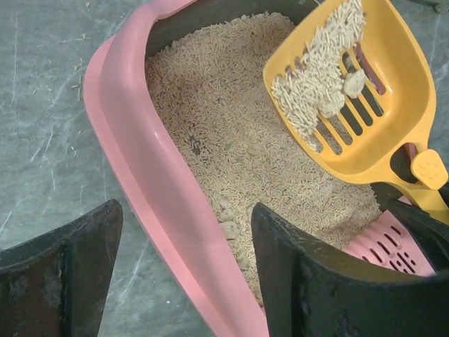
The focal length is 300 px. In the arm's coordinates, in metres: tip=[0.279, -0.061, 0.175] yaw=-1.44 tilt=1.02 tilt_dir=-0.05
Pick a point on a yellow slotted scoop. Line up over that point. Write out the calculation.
Yellow slotted scoop: at (386, 119)
Where the gripper would land: (161, 205)
Offset right in the image ≈ 0.156 m
Offset up in the image ≈ 0.064 m
Image right, in the arm's axes = (cos(yaw), sin(yaw)) = (cos(-1.44), sin(-1.44)) = (0.130, -0.991)
Image up, in the arm's axes = (-sin(yaw), cos(yaw)) = (0.991, 0.130)
Move = offset right * image right + offset up * image up = 0.156 * (0.130, -0.991) + 0.064 * (0.991, 0.130) = (0.084, -0.146) m
Goal = tip + move = (0.279, -0.061) + (0.084, -0.146) = (0.363, -0.207) m
Distance to move = sqrt(0.084^2 + (-0.146)^2) = 0.168 m
Lined up already (within 0.02 m)? 0.168 >= 0.02, so no
